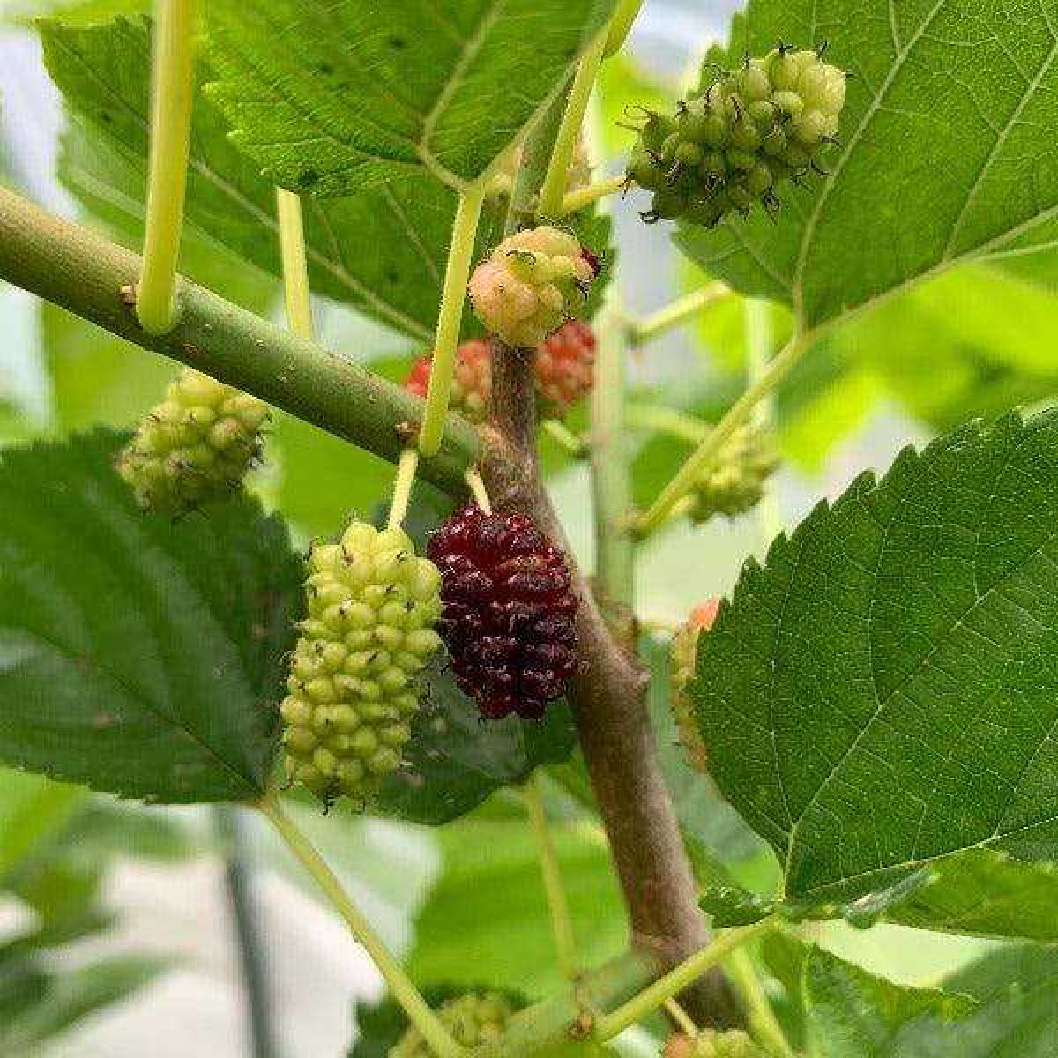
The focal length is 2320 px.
1. Say the depth of the unripe green mulberry at (358, 660). Answer in centimetres. Roughly is fine. Digits only.
21
2. Along the optical axis, what's the offset from the ripe dark red mulberry at (505, 610) to the green leaf at (244, 189)? Answer in centimetres. Roughly is fine. Digits only.
5
3. nearer the camera? the green stem at (612, 475) or the brown stem at (609, 718)
brown stem
4. Is the leaf petiole at (450, 318) less than 50 cm away from where the picture was taken? Reply YES or NO.
YES
5. What depth would a depth sensor at the camera report for the spot at pixel (946, 640)? Answer in centimetres. Roughly is fine. Digits only.
23
6. Tell me the distance from the camera to the spot at pixel (785, 9). Answer in centimetres. Roughly is fine. Digits only.
25
